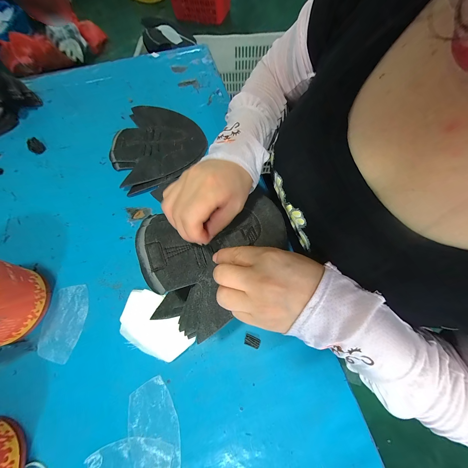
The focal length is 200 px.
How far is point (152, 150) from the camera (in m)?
0.378
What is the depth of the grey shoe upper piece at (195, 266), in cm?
24.5
